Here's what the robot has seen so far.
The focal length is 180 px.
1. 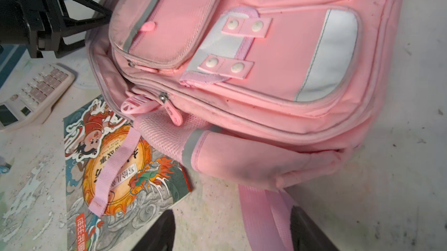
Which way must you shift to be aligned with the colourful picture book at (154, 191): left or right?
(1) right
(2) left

(2)

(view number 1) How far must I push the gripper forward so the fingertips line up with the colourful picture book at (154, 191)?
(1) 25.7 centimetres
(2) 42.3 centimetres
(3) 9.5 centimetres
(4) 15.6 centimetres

(3)

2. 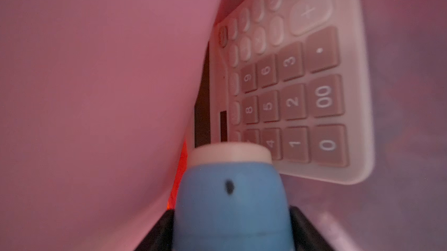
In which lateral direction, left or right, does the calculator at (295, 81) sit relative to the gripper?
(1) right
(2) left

(1)

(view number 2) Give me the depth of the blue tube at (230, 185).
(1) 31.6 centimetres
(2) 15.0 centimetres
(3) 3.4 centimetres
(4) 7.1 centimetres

(4)

